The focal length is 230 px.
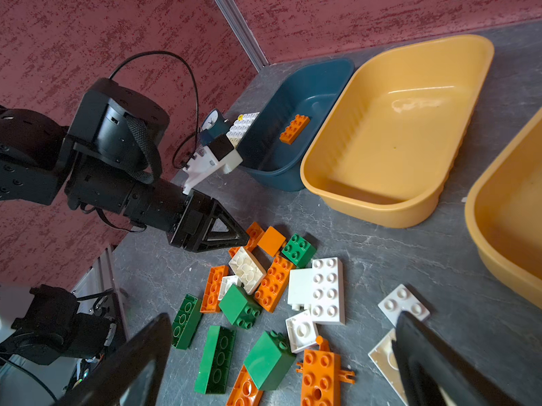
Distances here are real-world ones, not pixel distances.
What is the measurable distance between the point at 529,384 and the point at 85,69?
0.844 metres

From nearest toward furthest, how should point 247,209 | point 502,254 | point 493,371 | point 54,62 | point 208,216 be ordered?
point 493,371, point 502,254, point 208,216, point 247,209, point 54,62

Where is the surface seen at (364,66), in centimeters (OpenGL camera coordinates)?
(14.3, 19.5, -34.0)

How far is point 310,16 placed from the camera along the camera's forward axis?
21.50 inches

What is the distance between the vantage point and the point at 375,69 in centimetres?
34.3

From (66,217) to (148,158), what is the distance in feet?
1.813

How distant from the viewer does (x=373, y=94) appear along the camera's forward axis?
363 millimetres

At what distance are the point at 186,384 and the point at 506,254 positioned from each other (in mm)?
386

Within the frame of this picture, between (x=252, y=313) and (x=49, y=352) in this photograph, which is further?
(x=49, y=352)

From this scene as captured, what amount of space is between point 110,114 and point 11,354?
337 mm

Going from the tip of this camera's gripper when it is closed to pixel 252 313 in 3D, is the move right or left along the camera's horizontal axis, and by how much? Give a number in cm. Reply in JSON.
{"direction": "left", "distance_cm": 2.7}

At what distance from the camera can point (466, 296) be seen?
0.198m

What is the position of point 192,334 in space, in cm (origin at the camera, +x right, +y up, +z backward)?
(-11.4, -18.0, -34.1)

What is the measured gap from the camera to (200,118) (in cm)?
74.1

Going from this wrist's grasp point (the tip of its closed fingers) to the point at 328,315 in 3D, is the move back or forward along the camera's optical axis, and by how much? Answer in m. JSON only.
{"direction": "forward", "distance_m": 0.137}

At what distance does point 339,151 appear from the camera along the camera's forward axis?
34.5 cm

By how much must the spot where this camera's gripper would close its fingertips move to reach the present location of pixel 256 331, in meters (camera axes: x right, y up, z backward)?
(-0.022, -0.103, -0.198)

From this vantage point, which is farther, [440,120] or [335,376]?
[440,120]

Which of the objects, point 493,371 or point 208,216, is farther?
point 208,216

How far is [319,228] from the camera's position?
1.047 feet

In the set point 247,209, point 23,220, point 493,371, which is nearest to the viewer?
point 493,371

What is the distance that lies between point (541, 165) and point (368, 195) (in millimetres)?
159

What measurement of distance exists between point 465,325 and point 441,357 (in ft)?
0.560

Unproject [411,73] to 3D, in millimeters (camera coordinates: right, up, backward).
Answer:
(209, 179, -327)

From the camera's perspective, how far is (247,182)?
0.468 m

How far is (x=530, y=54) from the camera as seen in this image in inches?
10.73

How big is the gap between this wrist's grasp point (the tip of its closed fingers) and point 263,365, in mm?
176
